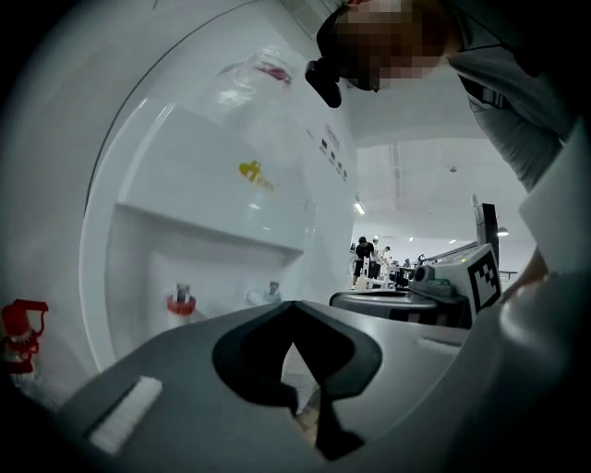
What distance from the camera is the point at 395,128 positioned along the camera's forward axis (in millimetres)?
1169

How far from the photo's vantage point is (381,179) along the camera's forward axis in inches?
144.67

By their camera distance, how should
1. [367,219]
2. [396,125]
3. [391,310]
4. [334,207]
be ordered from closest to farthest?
1. [391,310]
2. [334,207]
3. [396,125]
4. [367,219]

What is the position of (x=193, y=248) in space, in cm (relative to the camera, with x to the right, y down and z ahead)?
(-11.4, 1.4, 13.6)

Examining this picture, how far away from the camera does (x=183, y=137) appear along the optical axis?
8.8 centimetres

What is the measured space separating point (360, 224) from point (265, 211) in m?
6.50

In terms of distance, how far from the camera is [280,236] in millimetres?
192

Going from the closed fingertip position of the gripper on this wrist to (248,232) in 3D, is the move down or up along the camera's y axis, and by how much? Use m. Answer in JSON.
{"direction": "up", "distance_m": 0.057}

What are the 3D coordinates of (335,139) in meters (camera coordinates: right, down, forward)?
(0.349, -0.820, 1.024)

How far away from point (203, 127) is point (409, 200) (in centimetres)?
581.0

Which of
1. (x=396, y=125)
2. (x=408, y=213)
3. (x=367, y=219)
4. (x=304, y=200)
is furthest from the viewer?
(x=367, y=219)

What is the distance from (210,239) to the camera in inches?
5.92

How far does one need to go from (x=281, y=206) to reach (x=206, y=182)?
0.10 m

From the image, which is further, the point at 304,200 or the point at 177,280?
the point at 304,200

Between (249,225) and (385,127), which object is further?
(385,127)

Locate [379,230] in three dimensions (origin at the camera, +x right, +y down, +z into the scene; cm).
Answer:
(386.1, -21.4, 573.5)

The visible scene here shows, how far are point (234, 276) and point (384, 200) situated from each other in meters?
5.70

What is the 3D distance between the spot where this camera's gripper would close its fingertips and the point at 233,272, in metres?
0.11

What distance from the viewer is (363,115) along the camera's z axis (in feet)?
4.64

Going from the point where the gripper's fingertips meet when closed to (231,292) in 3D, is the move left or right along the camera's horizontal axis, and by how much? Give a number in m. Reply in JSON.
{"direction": "left", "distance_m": 0.096}

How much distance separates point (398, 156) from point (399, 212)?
9.905 ft

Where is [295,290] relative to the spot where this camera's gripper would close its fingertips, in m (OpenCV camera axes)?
(-0.006, 0.047, 0.131)

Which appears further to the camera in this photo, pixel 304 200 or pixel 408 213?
pixel 408 213

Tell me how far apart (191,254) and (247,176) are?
10.8 cm

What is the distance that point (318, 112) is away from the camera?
0.79m

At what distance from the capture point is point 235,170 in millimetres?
134

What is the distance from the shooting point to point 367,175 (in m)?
3.75
